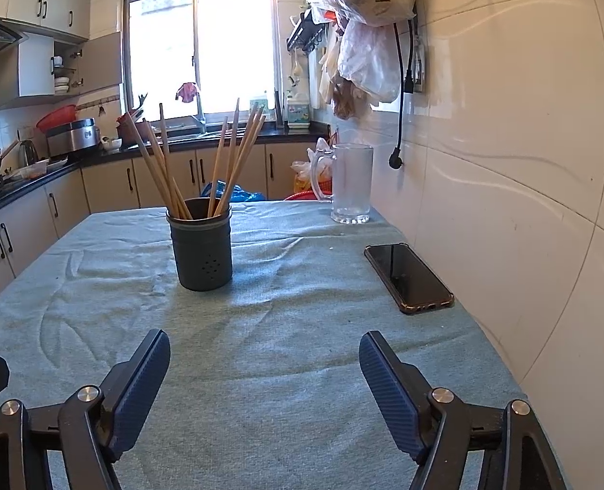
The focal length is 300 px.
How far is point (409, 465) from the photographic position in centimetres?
16.5

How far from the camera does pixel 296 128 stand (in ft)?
6.004

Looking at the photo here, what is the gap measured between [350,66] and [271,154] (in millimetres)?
869

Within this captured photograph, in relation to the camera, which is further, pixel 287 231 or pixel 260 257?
pixel 287 231

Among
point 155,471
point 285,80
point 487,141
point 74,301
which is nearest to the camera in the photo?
point 155,471

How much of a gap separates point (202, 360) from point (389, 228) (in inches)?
16.75

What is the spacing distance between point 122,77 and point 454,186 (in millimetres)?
2173

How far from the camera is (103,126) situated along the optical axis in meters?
1.684

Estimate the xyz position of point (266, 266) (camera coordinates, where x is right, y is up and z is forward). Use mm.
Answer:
(-51, -31, 423)

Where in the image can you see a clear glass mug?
[349,184]

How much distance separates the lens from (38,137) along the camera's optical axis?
135.3cm

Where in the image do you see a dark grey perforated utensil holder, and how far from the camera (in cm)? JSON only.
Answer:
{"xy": [202, 251], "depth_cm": 33.8}

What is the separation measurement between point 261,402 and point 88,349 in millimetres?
198

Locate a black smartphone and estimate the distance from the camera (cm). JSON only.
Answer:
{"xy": [408, 278], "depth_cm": 38.8}

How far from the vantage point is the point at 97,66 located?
4.871 feet

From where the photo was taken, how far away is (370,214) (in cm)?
63.2

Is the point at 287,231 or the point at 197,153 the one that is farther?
the point at 197,153

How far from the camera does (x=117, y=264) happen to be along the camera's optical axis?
40.9 centimetres

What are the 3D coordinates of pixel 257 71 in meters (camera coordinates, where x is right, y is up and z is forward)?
(-0.280, 1.234, 1.841)

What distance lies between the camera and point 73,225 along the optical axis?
1.273 meters
